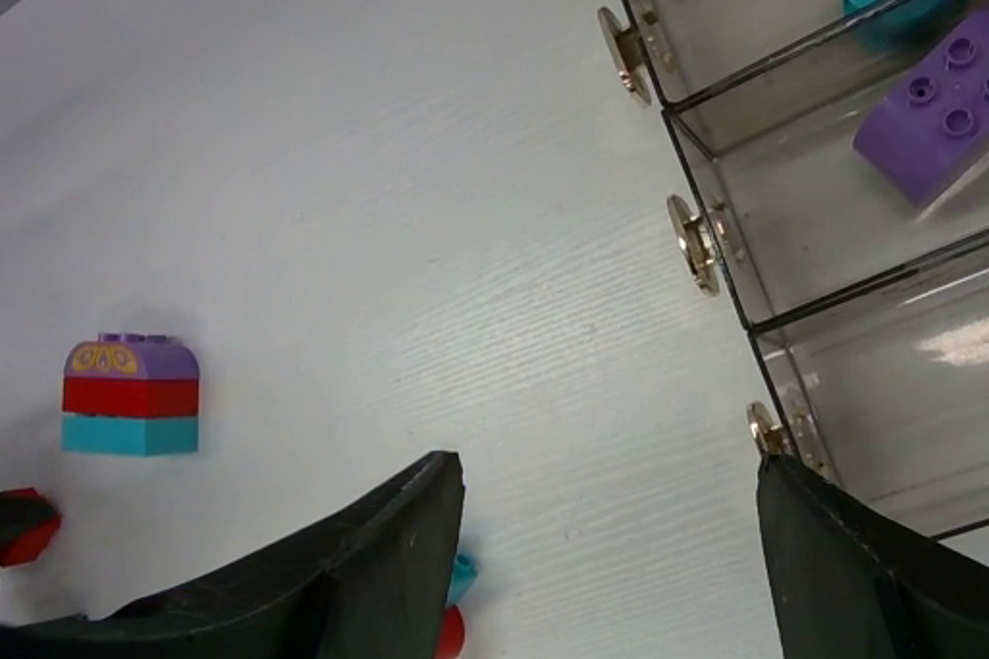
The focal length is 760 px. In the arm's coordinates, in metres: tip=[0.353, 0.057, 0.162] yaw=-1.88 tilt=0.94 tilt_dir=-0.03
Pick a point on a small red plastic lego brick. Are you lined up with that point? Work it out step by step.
Small red plastic lego brick: at (27, 521)
Where the gripper would land if it went straight down: (756, 427)
Offset right in the image ≈ -0.399 m
Offset up in the image ≈ -0.058 m
Image right, in the arm's axes = (cos(yaw), sin(yaw)) = (cos(-1.88), sin(-1.88)) = (-0.304, -0.953)
Image up, in the arm's axes = (-sin(yaw), cos(yaw)) = (0.953, -0.304)
Move = offset right × image right + offset up × image up = -0.399 × (-0.304, -0.953) + (-0.058) × (0.953, -0.304) = (0.066, 0.398) m
Target = tip + move = (0.353, 0.057) + (0.066, 0.398) = (0.419, 0.455) m
Length of the move = √(0.066² + 0.398²) = 0.403 m
Lined up (within 0.02 m)? 0.403 ≥ 0.02, so no
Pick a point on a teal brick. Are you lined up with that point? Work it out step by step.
Teal brick: at (83, 434)
Where the gripper would land if it went straight down: (756, 427)
Offset right in the image ≈ -0.345 m
Offset up in the image ≈ -0.008 m
Image right, in the arm's axes = (cos(yaw), sin(yaw)) = (cos(-1.88), sin(-1.88)) = (-0.304, -0.953)
Image up, in the arm's axes = (-sin(yaw), cos(yaw)) = (0.953, -0.304)
Move = offset right × image right + offset up × image up = -0.345 × (-0.304, -0.953) + (-0.008) × (0.953, -0.304) = (0.097, 0.331) m
Target = tip + move = (0.353, 0.057) + (0.097, 0.331) = (0.450, 0.388) m
Length of the move = √(0.097² + 0.331²) = 0.345 m
Lined up (within 0.02 m)? 0.345 ≥ 0.02, so no
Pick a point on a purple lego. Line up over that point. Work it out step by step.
Purple lego: at (988, 76)
Where the gripper would land if it went straight down: (756, 427)
Offset right in the image ≈ 0.082 m
Offset up in the image ≈ 0.112 m
Image right, in the arm's axes = (cos(yaw), sin(yaw)) = (cos(-1.88), sin(-1.88)) = (-0.304, -0.953)
Image up, in the arm's axes = (-sin(yaw), cos(yaw)) = (0.953, -0.304)
Move = offset right × image right + offset up × image up = 0.082 × (-0.304, -0.953) + 0.112 × (0.953, -0.304) = (0.082, -0.112) m
Target = tip + move = (0.353, 0.057) + (0.082, -0.112) = (0.435, -0.055) m
Length of the move = √(0.082² + (-0.112)²) = 0.139 m
Lined up before moving (within 0.02 m)? 0.139 ≥ 0.02, so no
